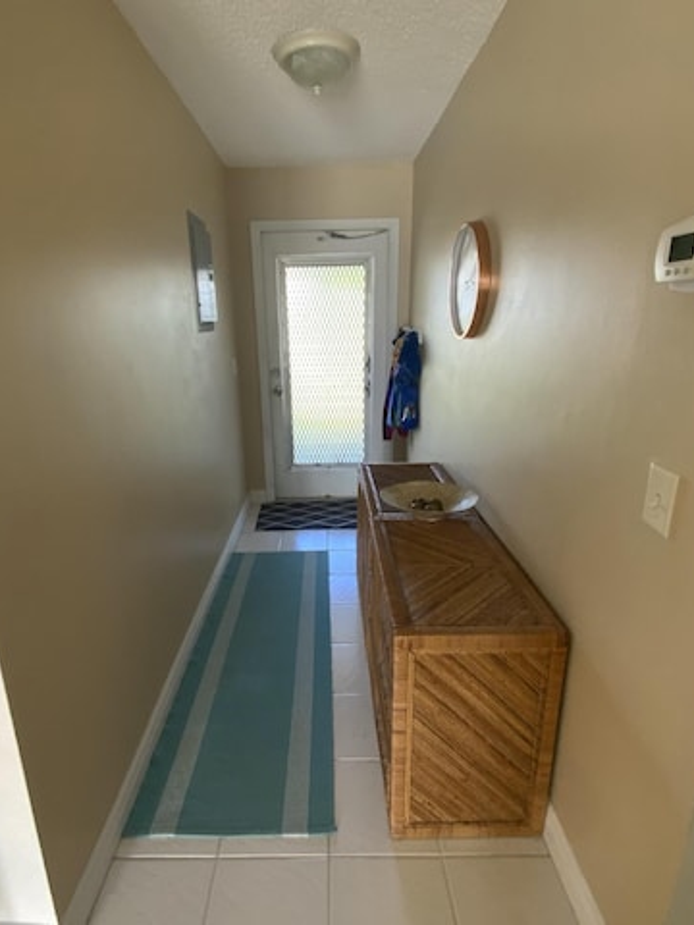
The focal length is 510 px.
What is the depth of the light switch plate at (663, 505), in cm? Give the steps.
Edge pixels: (666, 468), (654, 530)
True span ≈ 11.1 cm
Span in the image = √((666 - 654)² + (530 - 468)²) = 63 px
Distance = focal length · true span / span in the image = 510 · 11.1 / 63 = 89.9 cm
